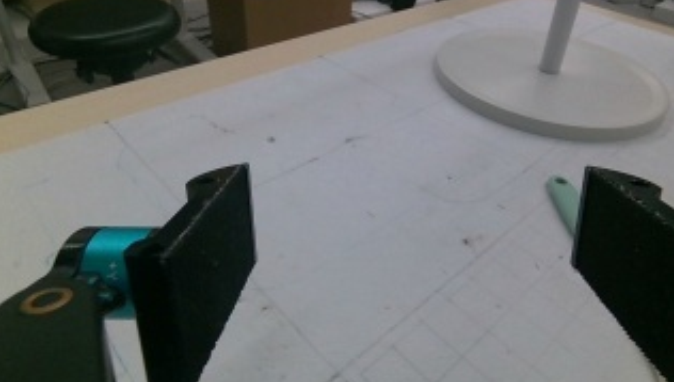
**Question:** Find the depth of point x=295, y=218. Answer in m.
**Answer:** Estimated at 0.27 m.

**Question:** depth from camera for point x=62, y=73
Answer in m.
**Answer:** It's about 1.67 m away.

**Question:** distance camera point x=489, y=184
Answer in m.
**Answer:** I'd say 0.30 m.

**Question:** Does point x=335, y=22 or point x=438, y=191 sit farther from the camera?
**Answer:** Point x=335, y=22 is more distant.

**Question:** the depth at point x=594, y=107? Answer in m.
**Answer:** Around 0.36 m.

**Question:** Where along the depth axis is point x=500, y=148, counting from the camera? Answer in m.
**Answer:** Looks like 0.33 m.

